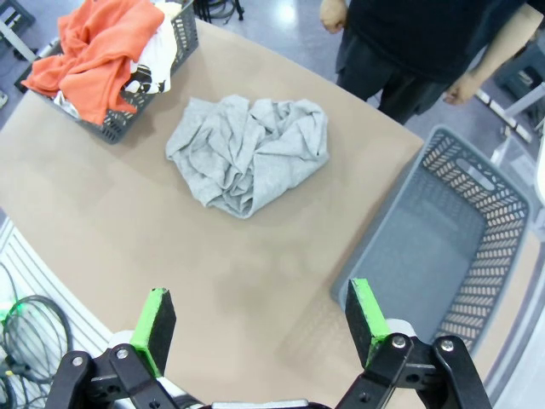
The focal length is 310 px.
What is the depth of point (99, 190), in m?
0.503
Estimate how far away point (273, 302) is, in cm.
46.8
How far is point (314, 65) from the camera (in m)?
1.543
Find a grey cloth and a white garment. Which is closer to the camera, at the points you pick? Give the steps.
Grey cloth: at (239, 155), depth ≈ 46.7 cm
White garment: at (150, 72), depth ≈ 41.7 cm
Depths: 41.7 < 46.7
Answer: white garment
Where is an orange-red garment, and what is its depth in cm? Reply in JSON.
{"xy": [105, 34], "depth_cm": 36.4}
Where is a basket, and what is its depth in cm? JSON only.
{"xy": [436, 253], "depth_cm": 48.0}
